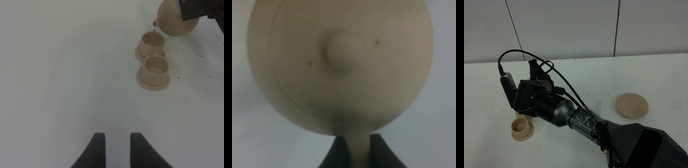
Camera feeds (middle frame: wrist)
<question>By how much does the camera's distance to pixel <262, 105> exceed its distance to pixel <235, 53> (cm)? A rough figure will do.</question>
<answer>It's 4 centimeters farther away.</answer>
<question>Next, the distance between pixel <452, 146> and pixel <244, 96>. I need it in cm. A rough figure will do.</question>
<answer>It's about 32 centimeters.</answer>
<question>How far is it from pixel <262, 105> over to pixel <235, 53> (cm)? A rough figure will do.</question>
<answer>Roughly 6 centimeters.</answer>
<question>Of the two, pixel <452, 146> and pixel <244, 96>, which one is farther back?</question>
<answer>Pixel <452, 146> sits farther back.</answer>
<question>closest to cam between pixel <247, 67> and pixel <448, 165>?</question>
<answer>pixel <247, 67></answer>
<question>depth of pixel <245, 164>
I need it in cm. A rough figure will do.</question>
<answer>Approximately 23 centimeters.</answer>
